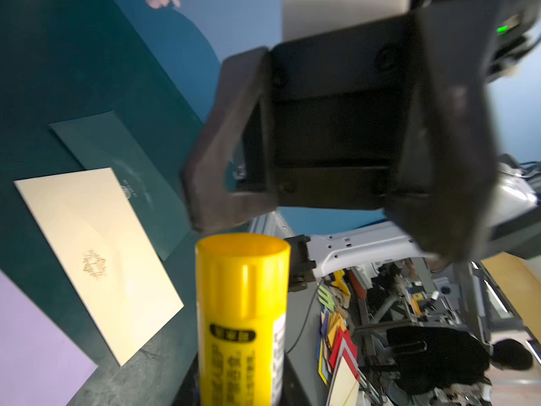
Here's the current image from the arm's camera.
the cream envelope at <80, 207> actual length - 9 in
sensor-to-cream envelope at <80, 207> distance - 11 in
